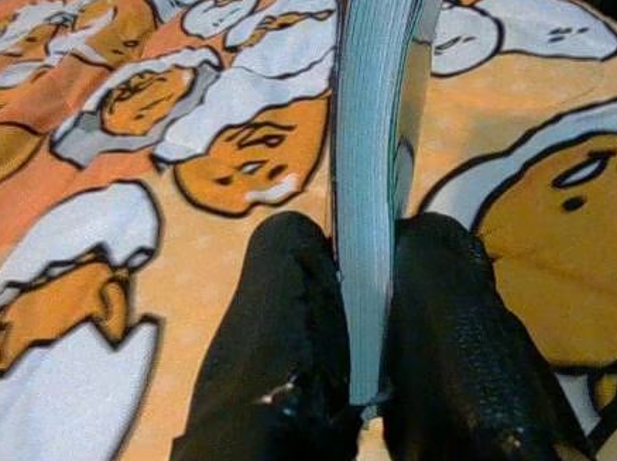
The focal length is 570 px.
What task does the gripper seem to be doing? Grasping a book
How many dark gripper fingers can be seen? Two gripper fingers
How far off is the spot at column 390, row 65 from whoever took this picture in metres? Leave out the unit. 0.073
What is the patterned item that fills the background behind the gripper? It is a fabric sheet or blanket printed with cartoon eggs.
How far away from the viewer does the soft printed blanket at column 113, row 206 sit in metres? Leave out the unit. 0.435
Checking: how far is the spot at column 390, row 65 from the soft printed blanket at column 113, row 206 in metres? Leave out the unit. 0.396
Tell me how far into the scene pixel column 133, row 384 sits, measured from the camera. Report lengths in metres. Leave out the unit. 0.314
